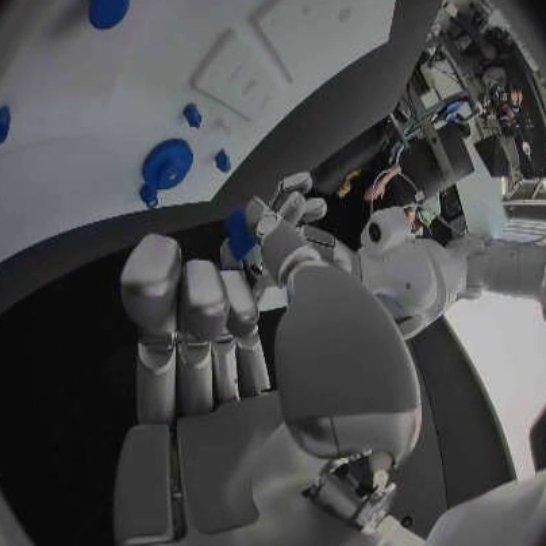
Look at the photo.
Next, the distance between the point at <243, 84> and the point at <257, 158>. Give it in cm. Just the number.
18.8
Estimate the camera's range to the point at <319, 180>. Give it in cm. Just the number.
141.4
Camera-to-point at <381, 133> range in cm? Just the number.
103.6
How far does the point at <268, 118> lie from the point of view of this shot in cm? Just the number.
22.5
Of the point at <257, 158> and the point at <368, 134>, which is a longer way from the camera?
point at <368, 134>
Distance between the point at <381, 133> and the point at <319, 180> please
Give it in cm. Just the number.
57.9
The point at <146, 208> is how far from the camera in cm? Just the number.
22.4
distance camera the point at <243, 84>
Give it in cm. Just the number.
14.6
